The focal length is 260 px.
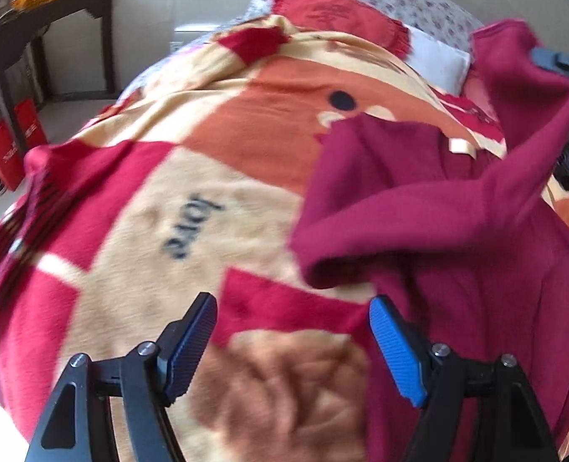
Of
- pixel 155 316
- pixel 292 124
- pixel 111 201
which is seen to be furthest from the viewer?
pixel 292 124

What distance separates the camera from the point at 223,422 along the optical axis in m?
0.111

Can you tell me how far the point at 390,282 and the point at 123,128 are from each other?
27.9 cm

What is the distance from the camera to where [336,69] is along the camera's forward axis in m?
0.309

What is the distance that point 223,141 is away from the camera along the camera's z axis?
209 millimetres

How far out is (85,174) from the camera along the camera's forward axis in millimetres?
165

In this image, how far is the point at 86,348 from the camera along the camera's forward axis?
101 millimetres

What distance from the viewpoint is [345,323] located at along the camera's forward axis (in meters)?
0.159

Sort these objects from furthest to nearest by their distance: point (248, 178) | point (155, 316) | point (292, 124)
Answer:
point (292, 124), point (248, 178), point (155, 316)

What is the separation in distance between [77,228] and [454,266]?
288 mm

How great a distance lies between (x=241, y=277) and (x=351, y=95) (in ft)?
0.841

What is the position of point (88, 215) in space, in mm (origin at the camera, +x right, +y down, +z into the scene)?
(-141, -11, 145)

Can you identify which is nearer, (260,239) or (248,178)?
(260,239)

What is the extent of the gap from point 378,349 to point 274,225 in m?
0.114

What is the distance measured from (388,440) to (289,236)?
0.159 meters

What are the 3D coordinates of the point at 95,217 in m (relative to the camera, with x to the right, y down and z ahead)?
(-0.133, -0.009, 0.145)

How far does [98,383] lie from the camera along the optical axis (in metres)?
0.057

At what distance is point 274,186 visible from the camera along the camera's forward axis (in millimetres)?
204

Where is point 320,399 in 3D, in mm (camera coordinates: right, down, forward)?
(21, 102, 130)

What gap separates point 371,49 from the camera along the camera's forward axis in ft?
1.310

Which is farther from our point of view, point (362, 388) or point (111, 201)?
point (111, 201)

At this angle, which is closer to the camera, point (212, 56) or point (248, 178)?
point (248, 178)

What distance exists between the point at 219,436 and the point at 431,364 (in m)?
0.117
